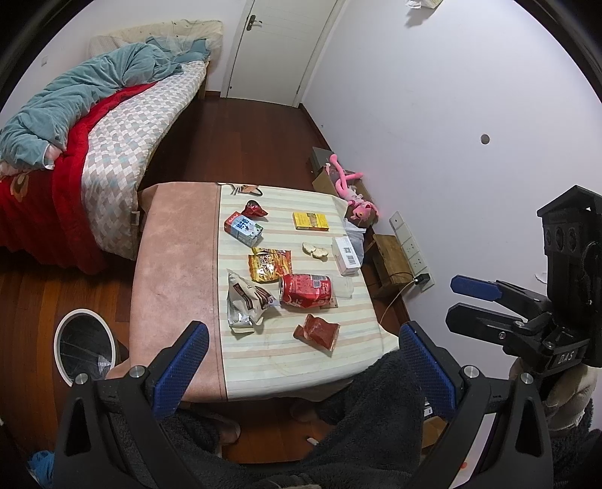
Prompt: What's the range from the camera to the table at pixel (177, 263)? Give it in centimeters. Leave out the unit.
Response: 44

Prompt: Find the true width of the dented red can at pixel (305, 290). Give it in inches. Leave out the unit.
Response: 3

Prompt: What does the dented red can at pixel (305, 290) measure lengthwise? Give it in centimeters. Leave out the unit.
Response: 11

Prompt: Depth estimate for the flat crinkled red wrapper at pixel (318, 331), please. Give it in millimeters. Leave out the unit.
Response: 434

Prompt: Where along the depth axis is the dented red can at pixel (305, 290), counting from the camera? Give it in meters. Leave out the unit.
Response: 0.46

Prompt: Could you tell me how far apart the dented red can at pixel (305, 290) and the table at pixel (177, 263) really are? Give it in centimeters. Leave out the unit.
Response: 28

